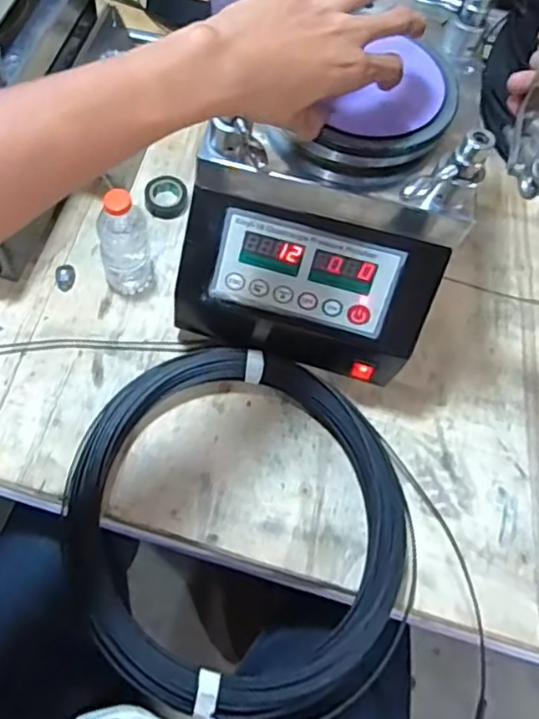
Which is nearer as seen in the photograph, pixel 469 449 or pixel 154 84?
pixel 154 84

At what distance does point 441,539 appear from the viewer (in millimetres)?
643

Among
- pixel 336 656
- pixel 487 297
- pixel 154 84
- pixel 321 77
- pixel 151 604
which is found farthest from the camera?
pixel 151 604

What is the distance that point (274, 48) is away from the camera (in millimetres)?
336

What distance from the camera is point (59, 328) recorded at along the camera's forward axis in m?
0.660

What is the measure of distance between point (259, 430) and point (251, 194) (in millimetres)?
264

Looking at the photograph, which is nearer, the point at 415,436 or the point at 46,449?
the point at 46,449

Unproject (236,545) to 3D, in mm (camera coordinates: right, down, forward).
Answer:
(-35, 159, 617)

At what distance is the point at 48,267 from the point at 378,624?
0.463 m

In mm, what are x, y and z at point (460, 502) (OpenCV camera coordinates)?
(172, 121, 659)

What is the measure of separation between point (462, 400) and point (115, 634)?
393 mm

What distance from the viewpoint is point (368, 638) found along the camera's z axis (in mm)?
585

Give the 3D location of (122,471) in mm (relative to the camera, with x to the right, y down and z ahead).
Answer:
(-145, 101, 619)

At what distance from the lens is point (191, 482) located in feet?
2.061

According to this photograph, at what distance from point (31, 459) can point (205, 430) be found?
172 millimetres

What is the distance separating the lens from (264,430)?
653mm

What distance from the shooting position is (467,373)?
70.2cm

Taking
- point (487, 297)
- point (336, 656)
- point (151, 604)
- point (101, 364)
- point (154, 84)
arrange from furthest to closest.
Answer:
point (151, 604), point (487, 297), point (101, 364), point (336, 656), point (154, 84)

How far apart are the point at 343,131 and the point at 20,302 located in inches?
15.77

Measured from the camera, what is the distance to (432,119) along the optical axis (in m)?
0.475

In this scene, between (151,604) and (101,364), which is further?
(151,604)

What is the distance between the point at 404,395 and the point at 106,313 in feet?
1.061

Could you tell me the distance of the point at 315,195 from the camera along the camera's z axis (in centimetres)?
71.3
